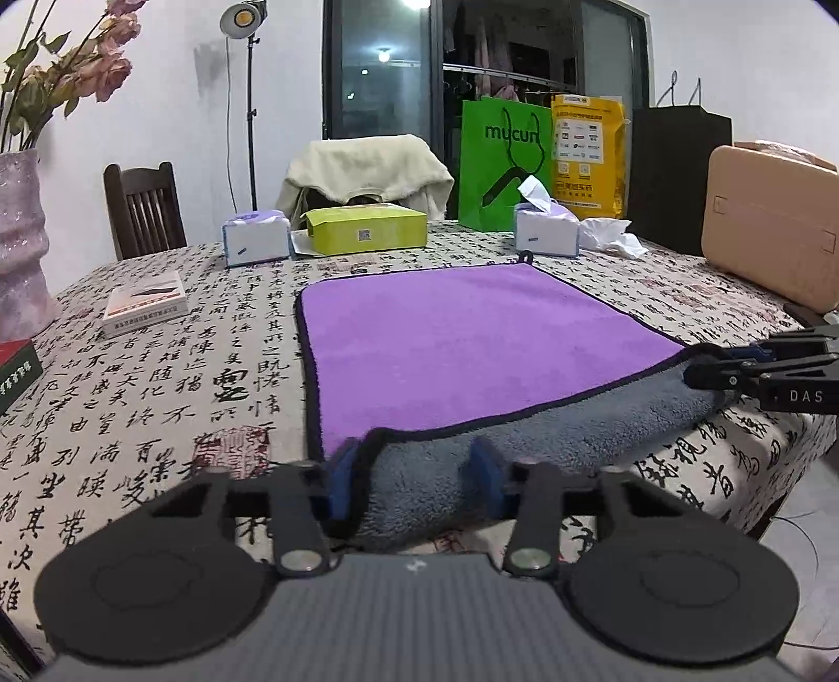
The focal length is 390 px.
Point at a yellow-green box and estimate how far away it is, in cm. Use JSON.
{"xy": [339, 231], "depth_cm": 54.0}
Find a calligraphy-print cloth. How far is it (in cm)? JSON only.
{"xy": [106, 432], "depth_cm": 18.4}
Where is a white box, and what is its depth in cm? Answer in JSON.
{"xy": [255, 237], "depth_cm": 51.3}
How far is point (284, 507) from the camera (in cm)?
7.5
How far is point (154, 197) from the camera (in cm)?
91.2
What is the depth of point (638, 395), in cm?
20.0
